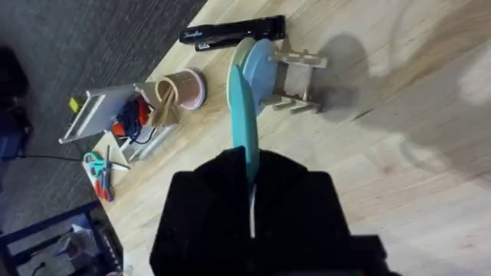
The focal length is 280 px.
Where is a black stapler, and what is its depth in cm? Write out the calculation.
Position in the image: (233, 32)
Endpoints: (179, 41), (285, 27)
Span in the image = √((285 - 179)² + (41 - 27)²) = 107 px
Actual span ≈ 18.1 cm
Depth = focal length · actual span / span in the image = 280 · 18.1 / 107 = 47.4 cm
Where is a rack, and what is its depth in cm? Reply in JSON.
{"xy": [298, 77], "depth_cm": 43.8}
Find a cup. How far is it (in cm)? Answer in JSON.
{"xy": [182, 90], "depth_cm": 50.6}
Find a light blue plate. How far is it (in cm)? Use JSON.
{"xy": [261, 65], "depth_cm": 37.4}
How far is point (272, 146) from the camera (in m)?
0.490
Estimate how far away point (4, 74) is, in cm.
307.6
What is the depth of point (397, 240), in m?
0.404
